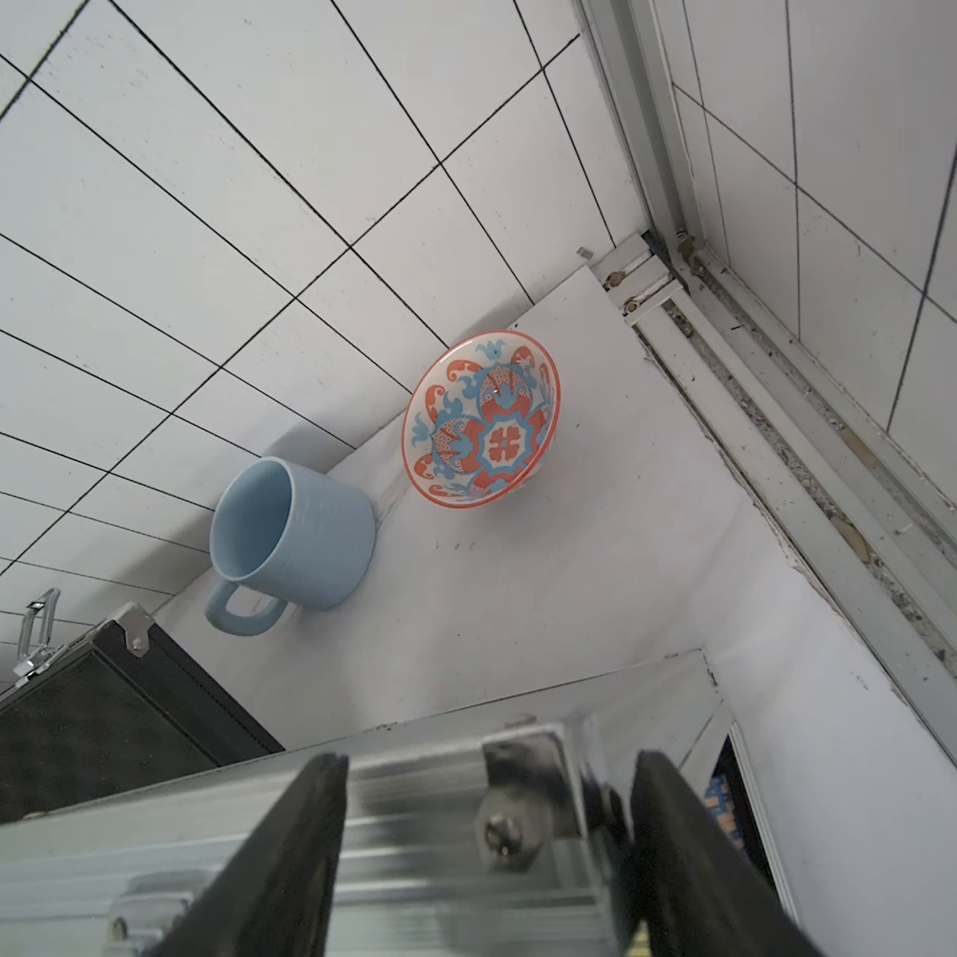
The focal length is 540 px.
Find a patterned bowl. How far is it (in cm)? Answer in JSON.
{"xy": [482, 431], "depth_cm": 40.6}
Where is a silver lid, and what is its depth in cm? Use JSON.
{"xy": [157, 830], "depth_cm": 12.3}
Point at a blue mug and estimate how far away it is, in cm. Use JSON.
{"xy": [289, 539], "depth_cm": 37.1}
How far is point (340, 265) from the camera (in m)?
0.366
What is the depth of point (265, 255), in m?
0.346
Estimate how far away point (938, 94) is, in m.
0.156
